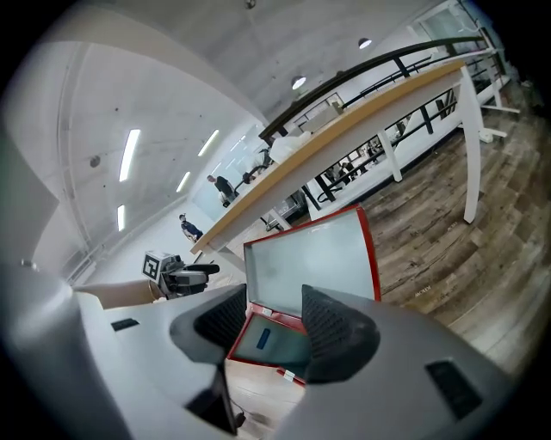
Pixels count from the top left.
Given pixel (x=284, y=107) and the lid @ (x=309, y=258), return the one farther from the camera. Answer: Pixel (x=284, y=107)
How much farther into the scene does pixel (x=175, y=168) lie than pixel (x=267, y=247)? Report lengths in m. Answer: 4.0 m
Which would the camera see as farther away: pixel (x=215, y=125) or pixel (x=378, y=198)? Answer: Pixel (x=215, y=125)
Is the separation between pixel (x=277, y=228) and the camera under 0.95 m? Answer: No
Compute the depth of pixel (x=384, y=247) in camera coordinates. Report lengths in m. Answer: 0.7 m
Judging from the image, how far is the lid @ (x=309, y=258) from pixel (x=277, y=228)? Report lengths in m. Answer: 1.6 m
